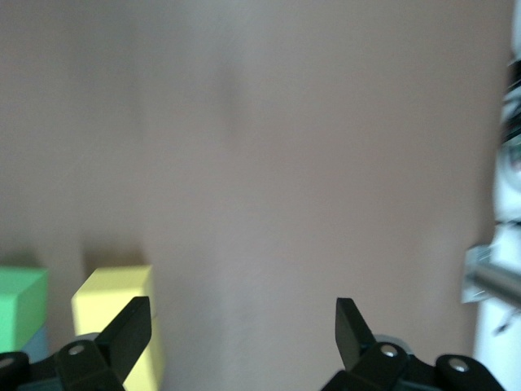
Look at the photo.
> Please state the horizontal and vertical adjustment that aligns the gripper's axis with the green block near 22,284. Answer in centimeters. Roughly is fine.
To line the gripper up with the green block near 22,284 in its own frame, it should move 24 centimeters to the left and 4 centimeters down.
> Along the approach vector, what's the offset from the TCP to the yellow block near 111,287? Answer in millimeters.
Still 139 millimeters.
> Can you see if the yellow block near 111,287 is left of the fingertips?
yes
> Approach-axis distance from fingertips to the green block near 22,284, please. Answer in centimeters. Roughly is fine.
15 centimeters from the fingertips.
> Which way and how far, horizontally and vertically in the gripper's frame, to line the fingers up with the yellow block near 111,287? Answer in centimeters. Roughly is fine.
The gripper should go 14 centimeters to the left and 4 centimeters down.
